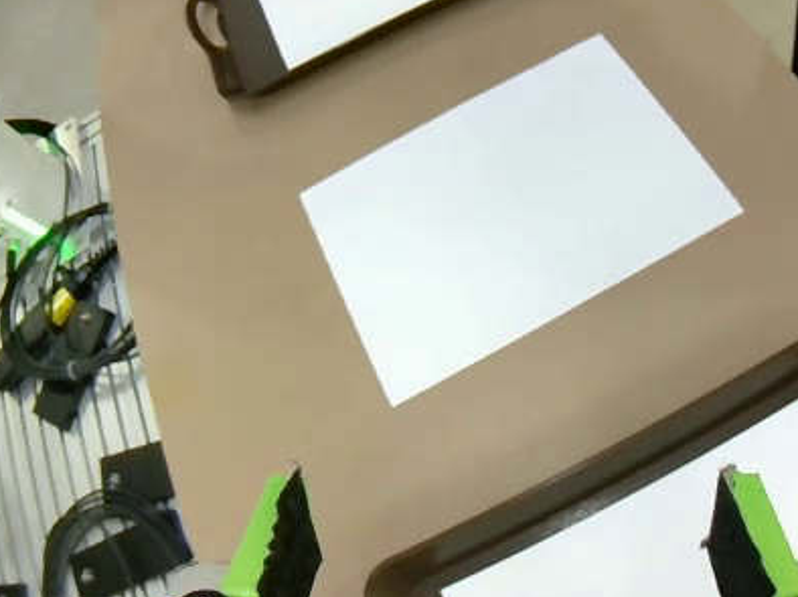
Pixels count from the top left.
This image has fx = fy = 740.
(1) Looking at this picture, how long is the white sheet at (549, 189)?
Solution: 25.7 cm.
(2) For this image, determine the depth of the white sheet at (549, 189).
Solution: 49.7 cm.
